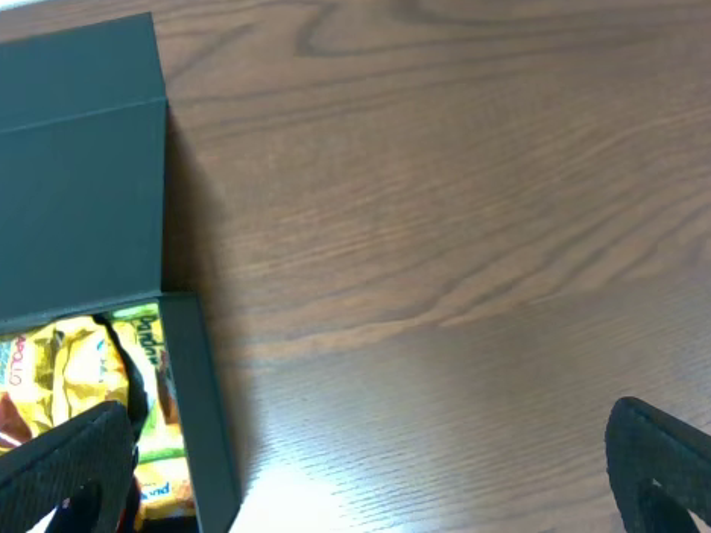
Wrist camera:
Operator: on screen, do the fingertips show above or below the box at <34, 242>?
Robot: below
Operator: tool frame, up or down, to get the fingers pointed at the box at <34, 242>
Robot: down
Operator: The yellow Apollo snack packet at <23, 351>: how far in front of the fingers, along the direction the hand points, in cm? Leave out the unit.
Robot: 23.4
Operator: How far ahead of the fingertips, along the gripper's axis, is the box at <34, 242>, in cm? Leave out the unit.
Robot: 25.2
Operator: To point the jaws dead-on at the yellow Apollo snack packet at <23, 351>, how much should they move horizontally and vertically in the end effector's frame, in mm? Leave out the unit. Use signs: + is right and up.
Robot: -258, -148
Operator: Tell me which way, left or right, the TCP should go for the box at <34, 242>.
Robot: left
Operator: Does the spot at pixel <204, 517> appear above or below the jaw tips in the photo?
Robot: below
